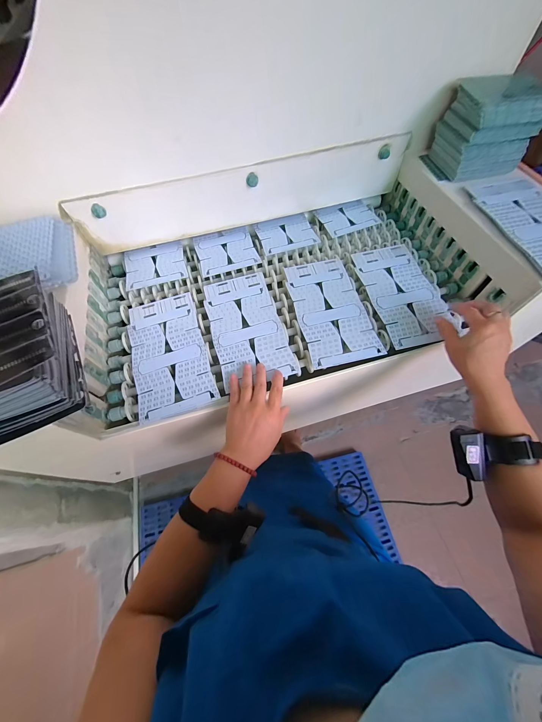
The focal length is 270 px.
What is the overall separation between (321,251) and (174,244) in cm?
33.9

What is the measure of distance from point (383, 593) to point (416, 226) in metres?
0.690

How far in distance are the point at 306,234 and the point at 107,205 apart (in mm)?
410

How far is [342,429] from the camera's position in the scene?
4.414 feet

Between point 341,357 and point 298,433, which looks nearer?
point 341,357

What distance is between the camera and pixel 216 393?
1.444 feet

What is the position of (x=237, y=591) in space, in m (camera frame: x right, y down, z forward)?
(-0.031, 0.217, 0.252)

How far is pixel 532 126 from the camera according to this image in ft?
1.578

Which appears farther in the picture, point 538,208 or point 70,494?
point 70,494

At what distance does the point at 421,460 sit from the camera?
1.302 meters

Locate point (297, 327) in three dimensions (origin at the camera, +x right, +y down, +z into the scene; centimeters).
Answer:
(4.9, -6.3, 50.1)

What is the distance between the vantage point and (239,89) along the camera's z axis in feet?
2.292

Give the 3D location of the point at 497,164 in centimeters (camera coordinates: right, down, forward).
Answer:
(44.5, -38.5, 52.6)

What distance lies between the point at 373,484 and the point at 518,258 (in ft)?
3.386

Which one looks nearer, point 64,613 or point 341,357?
point 341,357

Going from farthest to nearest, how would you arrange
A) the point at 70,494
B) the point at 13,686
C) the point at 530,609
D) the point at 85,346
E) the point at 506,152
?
the point at 13,686 > the point at 70,494 > the point at 506,152 > the point at 85,346 > the point at 530,609

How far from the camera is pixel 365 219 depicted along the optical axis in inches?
25.19

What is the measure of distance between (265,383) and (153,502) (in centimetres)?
120.7

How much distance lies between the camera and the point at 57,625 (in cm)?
114.9

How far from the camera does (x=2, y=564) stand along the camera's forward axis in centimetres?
124.4

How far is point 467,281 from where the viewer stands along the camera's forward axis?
1.746 feet

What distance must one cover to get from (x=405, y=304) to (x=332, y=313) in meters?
0.141

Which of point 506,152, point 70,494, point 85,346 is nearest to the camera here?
point 85,346
